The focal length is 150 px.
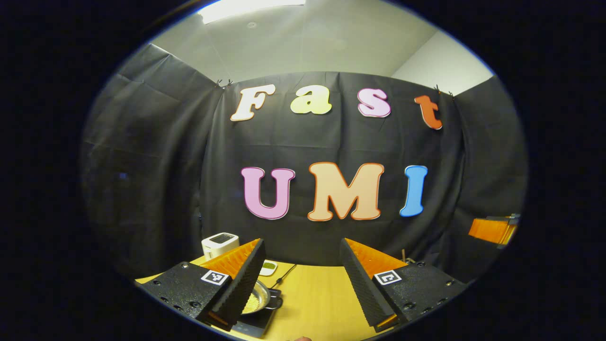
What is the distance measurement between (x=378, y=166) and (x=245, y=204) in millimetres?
726

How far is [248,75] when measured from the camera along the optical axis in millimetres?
939

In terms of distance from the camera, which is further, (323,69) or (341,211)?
(323,69)

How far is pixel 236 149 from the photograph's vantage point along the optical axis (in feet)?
2.684

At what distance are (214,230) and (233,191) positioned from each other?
0.343 meters

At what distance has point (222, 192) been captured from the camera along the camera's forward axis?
803mm

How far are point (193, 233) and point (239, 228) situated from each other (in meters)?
0.375

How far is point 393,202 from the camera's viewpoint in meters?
0.669

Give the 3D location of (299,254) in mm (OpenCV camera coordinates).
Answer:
(-19, 490, 701)

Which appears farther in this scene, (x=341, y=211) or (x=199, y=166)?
(x=199, y=166)

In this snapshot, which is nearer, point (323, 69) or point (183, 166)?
point (183, 166)

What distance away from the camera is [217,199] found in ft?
2.637

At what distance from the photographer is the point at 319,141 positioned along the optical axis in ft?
2.374

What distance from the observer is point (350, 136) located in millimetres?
696

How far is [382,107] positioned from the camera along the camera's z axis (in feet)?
2.316

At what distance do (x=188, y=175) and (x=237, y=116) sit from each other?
52.6 centimetres

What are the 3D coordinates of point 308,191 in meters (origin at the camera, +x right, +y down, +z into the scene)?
(0.026, 0.095, 0.717)

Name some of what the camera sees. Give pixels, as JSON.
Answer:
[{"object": "pot", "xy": [260, 296]}, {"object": "induction cooktop", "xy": [258, 322]}]
